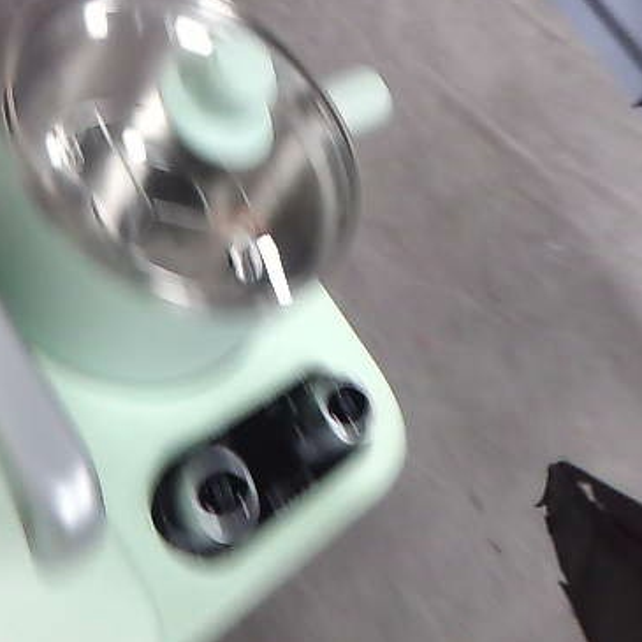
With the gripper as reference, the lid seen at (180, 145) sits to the left.
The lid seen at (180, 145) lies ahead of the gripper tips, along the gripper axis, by 0.208 m.
